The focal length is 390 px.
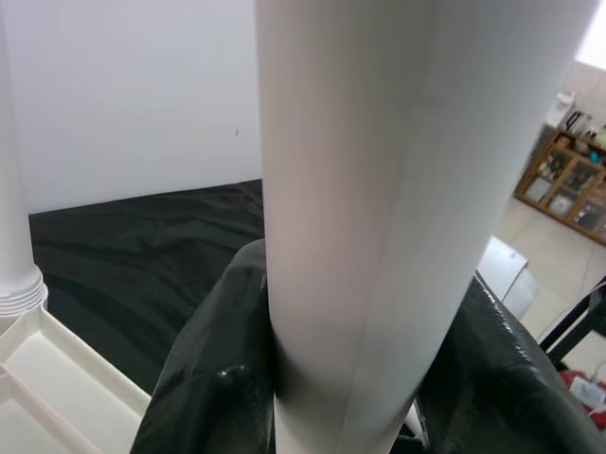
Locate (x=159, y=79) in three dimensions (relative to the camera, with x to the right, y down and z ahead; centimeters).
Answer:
(-21.3, -21.0, 55.6)

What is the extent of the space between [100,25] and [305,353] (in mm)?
546

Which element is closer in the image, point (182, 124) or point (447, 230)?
point (447, 230)

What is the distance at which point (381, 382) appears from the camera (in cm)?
6.2

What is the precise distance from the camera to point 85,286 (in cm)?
46.7

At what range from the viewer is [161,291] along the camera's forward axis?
0.504 meters

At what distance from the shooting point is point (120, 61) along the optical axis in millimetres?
506

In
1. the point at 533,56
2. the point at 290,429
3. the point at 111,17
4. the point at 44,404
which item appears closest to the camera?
the point at 533,56

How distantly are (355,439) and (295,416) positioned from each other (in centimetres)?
1.1

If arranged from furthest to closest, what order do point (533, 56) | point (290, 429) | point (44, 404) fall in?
point (44, 404), point (290, 429), point (533, 56)

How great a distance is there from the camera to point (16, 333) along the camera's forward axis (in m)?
0.357

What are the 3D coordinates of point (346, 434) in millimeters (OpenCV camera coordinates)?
(7, 37, 68)

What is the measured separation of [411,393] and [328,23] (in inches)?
2.42

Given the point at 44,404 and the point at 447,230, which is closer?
the point at 447,230

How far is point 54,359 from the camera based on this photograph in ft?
1.182

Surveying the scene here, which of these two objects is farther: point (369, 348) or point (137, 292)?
point (137, 292)

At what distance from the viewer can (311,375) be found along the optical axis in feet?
0.208

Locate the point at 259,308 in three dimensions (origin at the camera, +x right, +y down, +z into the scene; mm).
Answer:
(-8, 14, 63)

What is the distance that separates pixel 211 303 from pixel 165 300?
466 mm

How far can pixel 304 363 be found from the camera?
0.206ft

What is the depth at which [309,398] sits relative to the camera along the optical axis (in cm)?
6.6

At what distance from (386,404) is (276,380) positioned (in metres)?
0.020
